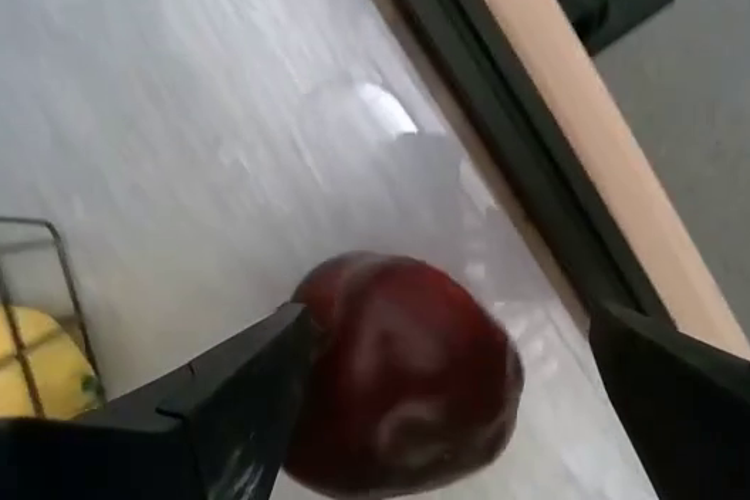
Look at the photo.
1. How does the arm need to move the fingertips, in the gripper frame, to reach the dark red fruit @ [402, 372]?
Head 1.1 centimetres to the left, 0.6 centimetres down and 1.0 centimetres back.
